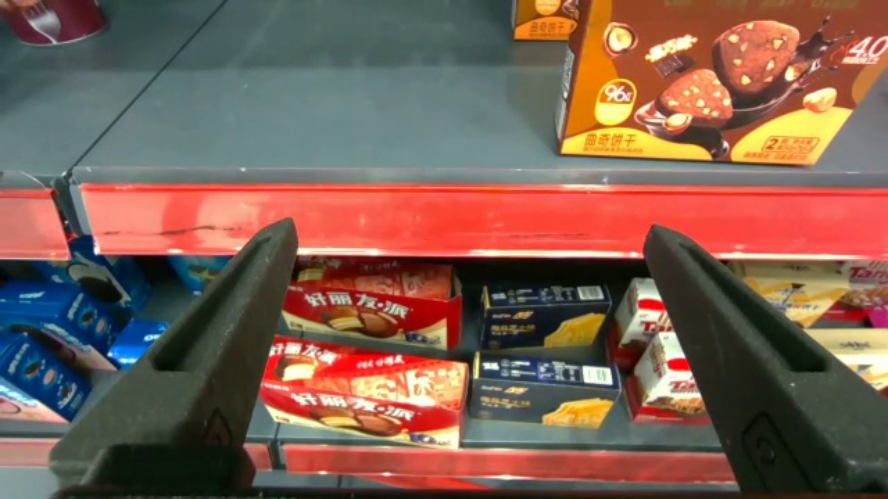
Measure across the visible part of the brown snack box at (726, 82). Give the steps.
Actual span ≈ 14.3 cm
Endpoints: (562, 82), (873, 82)
Span in pixels = 873 - 562 = 311 px
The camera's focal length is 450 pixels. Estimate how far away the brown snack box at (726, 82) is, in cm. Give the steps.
Depth = focal length * actual span / span in pixels = 450 * 14.3 / 311 = 20.7 cm
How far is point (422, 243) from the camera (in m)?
0.26
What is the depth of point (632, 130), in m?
0.24
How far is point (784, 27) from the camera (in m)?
0.20
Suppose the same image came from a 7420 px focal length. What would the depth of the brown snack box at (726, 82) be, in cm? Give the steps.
Depth = focal length * actual span / span in pixels = 7420 * 14.3 / 311 = 341.2 cm
